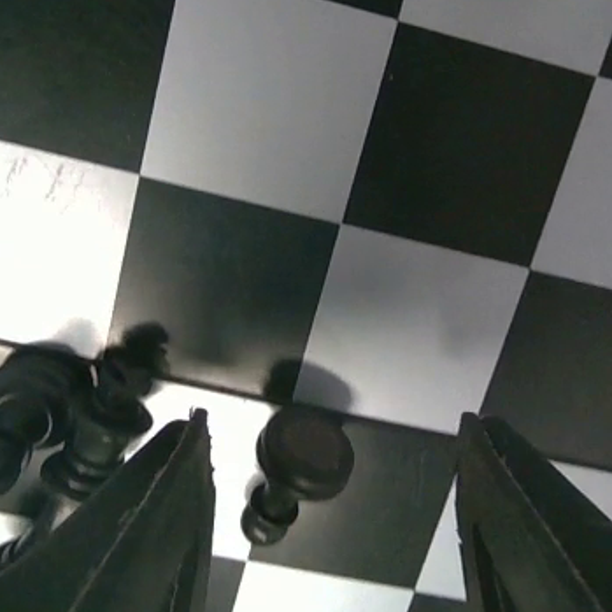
Q1. side-to-side offset of the black pawn located at (297, 462) from fingertips
Use cm.
A1. 0.6 to the left

Q2. tcp to the black pawn located at (297, 462) along the approach axis, how far
Use cm. Number only.
A2. 0.7

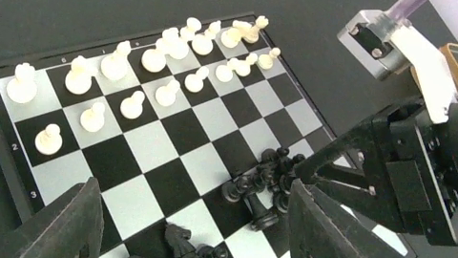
Q3. side-to-side offset of the knight located at (178, 254) from fingertips
Use cm.
A3. 1.1 to the left

Q4. tcp to the knight located at (178, 254) along the approach axis, how far
Use cm. Number only.
A4. 8.5

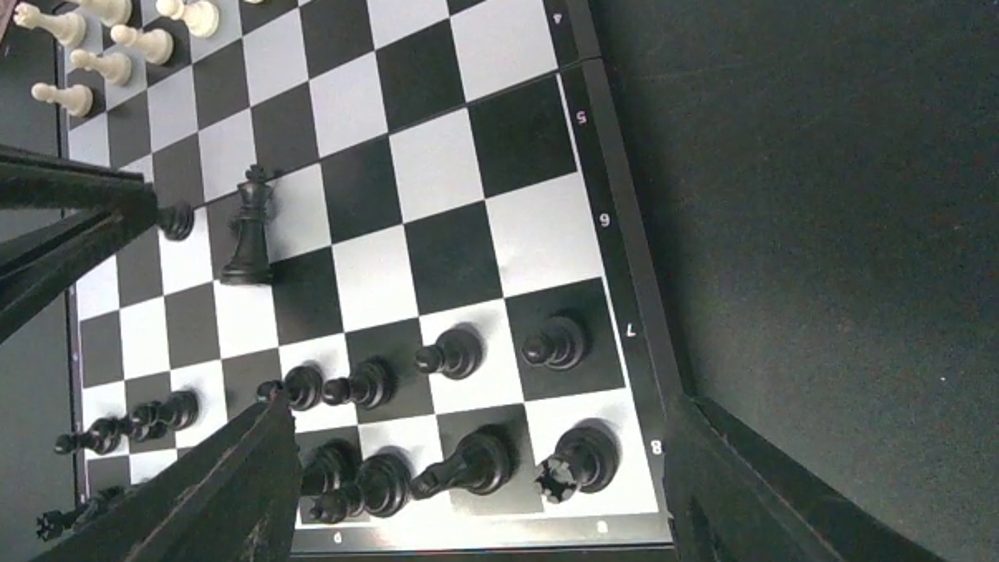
Q5. side-to-side offset of the black back rows located at (482, 463) from fingertips
Use cm.
A5. 0.2 to the right

Q6. tcp to the black back rows located at (482, 463) along the approach axis, how far
Use cm. Number only.
A6. 6.4

